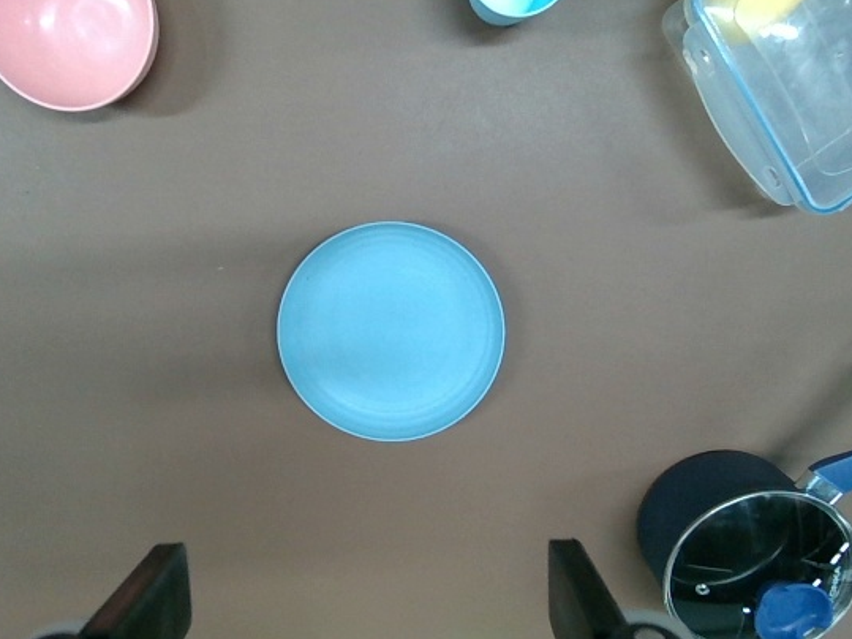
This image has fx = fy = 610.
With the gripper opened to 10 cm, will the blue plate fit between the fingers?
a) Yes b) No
b
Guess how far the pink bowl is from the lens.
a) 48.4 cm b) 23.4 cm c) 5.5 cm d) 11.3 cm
a
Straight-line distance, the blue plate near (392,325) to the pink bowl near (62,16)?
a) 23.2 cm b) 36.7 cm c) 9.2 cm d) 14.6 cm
b
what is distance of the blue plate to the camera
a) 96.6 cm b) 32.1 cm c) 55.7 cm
c
